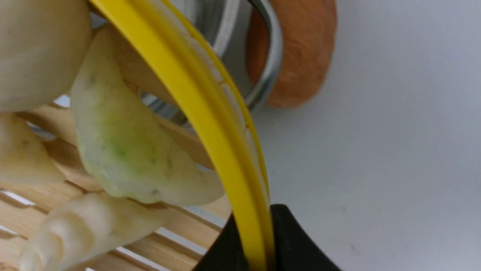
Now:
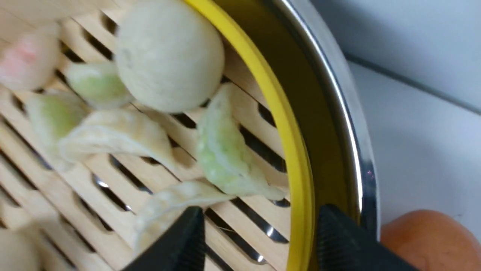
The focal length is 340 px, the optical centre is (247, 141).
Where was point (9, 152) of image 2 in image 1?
out of view
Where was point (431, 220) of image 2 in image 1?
out of view
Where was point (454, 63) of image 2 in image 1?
out of view
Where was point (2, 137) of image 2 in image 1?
out of view
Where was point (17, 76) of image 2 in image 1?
out of view
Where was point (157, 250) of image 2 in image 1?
on the gripper
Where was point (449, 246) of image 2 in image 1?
out of view
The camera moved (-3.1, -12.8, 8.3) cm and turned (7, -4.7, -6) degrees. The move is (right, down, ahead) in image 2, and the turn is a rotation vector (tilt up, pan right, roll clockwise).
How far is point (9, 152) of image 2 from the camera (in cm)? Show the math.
Match in image 1: out of view, so can't triangulate
Depth ≈ 21.3 cm
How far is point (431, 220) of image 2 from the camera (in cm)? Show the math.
Match in image 1: out of view, so can't triangulate
Depth ≈ 15.7 cm
